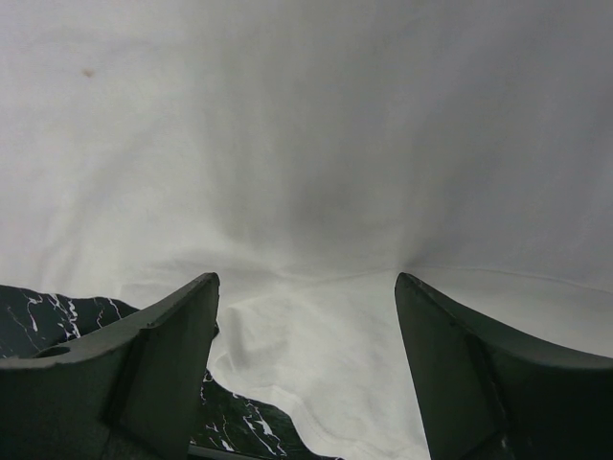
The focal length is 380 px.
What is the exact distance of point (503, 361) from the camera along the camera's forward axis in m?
0.068

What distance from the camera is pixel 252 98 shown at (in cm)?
13.9

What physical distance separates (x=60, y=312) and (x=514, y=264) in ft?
0.944

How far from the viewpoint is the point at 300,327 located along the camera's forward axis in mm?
193

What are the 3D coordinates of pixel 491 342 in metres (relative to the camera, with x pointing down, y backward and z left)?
(0.023, -0.079, -0.039)

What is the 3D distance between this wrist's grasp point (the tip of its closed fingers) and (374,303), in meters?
0.039

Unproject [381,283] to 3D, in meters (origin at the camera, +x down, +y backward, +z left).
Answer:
(0.021, -0.163, -0.031)

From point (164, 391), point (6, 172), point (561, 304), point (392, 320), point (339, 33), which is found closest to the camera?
point (164, 391)

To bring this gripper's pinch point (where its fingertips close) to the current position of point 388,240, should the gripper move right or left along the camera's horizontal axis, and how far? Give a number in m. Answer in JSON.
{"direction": "right", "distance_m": 0.033}

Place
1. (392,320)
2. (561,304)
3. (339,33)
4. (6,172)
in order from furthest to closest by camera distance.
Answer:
(6,172) → (392,320) → (561,304) → (339,33)

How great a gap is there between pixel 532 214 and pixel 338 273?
0.259ft

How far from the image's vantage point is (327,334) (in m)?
0.189

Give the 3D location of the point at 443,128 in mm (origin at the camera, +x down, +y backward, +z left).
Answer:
(-35, -123, -44)

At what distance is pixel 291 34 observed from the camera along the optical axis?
0.404ft

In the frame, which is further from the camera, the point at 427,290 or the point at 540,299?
the point at 540,299

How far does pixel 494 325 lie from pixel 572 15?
0.085m

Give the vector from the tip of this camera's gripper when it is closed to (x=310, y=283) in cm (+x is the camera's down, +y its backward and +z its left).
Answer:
(0.3, -2.6, -0.2)

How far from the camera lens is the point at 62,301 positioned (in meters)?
0.256

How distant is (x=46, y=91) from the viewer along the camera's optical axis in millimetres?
167

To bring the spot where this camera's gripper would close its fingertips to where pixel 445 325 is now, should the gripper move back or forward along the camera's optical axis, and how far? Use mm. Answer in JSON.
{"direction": "back", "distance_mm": 53}

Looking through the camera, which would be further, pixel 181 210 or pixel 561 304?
pixel 181 210

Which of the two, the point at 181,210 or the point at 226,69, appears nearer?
the point at 226,69

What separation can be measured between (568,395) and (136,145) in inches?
6.83

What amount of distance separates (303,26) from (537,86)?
74mm

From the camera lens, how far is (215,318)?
14.6cm

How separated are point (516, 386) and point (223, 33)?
13.4 centimetres

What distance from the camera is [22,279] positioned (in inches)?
10.06
